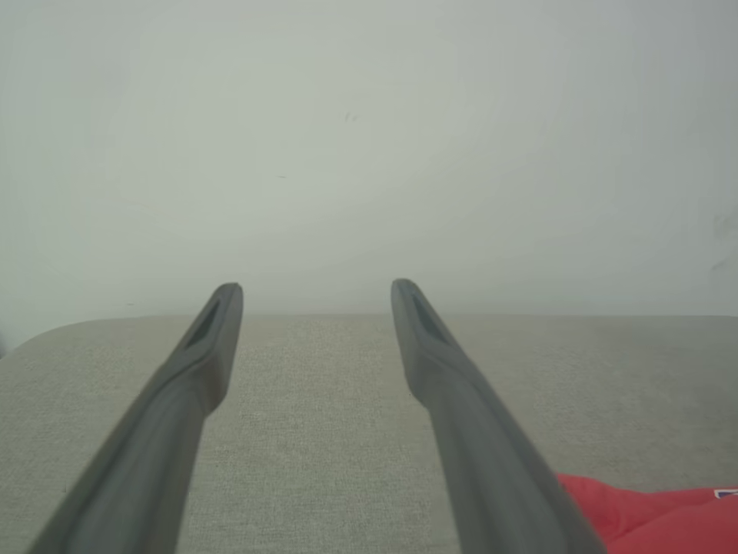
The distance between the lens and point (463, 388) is 72mm.
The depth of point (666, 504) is 240mm.
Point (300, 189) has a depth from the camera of 610mm.
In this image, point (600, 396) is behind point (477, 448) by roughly 310mm.
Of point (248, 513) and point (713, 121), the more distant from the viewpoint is point (713, 121).
